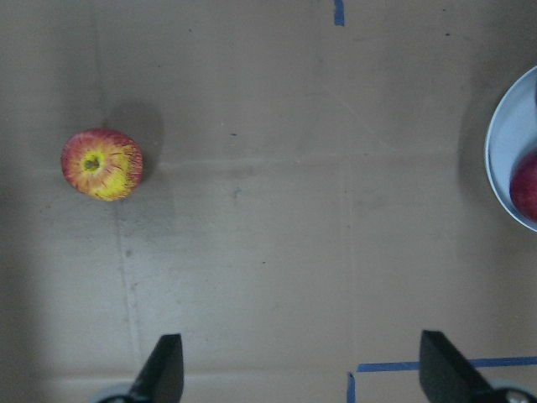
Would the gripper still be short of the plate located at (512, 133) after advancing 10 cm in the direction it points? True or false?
True.
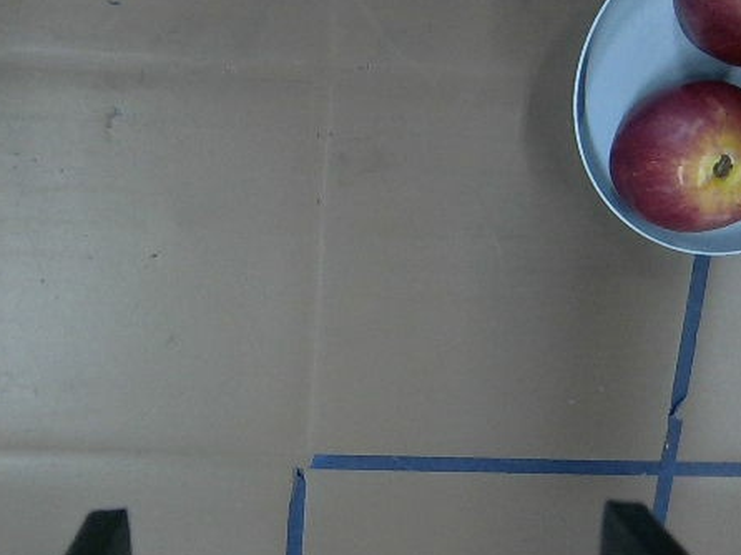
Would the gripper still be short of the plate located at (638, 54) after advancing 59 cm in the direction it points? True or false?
False.
